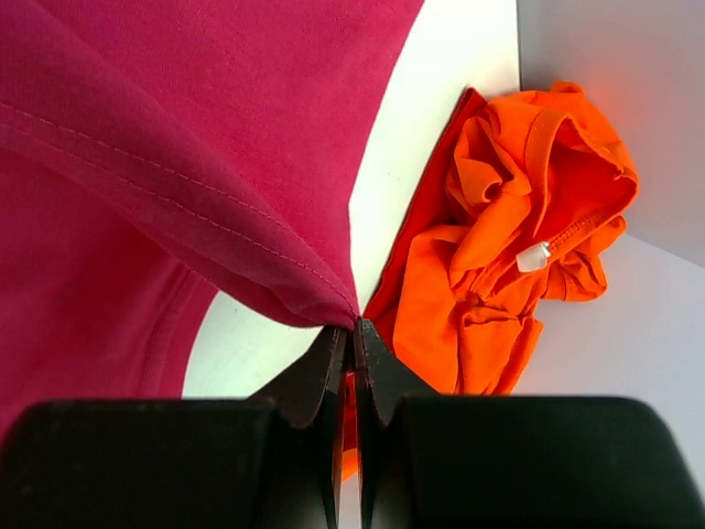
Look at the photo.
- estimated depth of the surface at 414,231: 32.2 cm
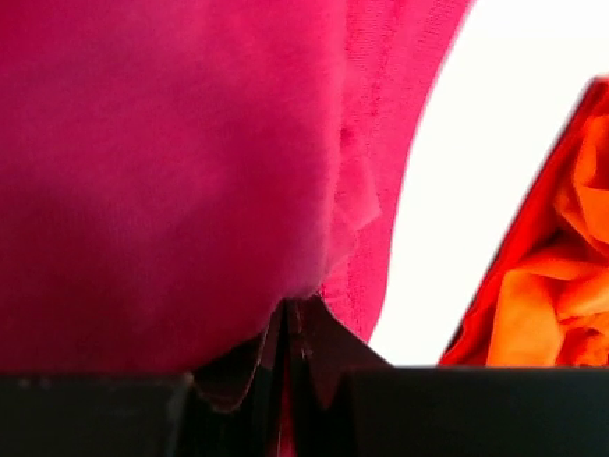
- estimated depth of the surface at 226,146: 11.5 cm
